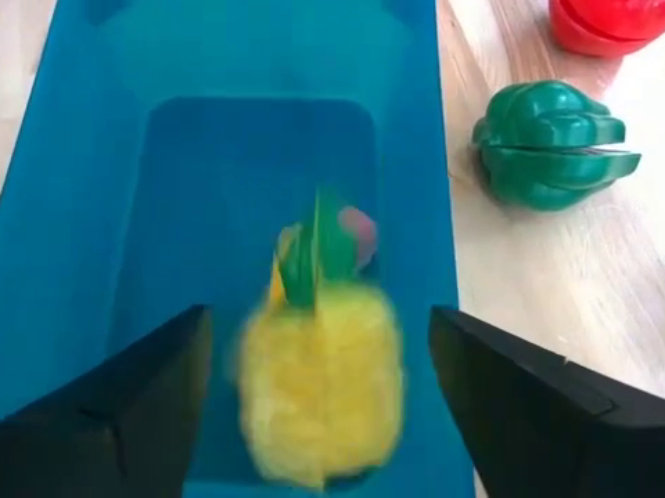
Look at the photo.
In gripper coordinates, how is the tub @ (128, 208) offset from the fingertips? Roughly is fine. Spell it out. left: eight centimetres; up: zero centimetres; forward: nine centimetres
